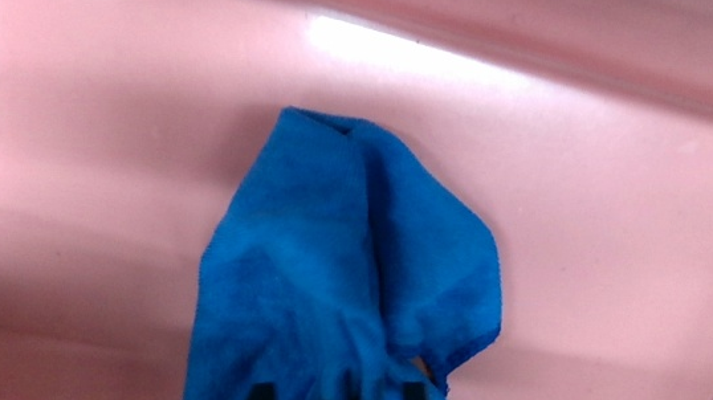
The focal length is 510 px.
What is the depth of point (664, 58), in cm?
15.4
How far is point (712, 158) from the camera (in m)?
0.17
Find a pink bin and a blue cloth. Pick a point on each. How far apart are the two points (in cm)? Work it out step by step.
Pink bin: pixel (587, 74), depth ≈ 16.7 cm
Blue cloth: pixel (346, 268), depth ≈ 15.7 cm
Gap in the image plane ≈ 10.0 cm
Depth gap = 16.7 - 15.7 = 1.0 cm
Distance = sqrt(gap in the image plane^2 + depth gap^2) = sqrt(10.0^2 + 1.0^2) = 10.0 cm
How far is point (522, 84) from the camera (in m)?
0.17
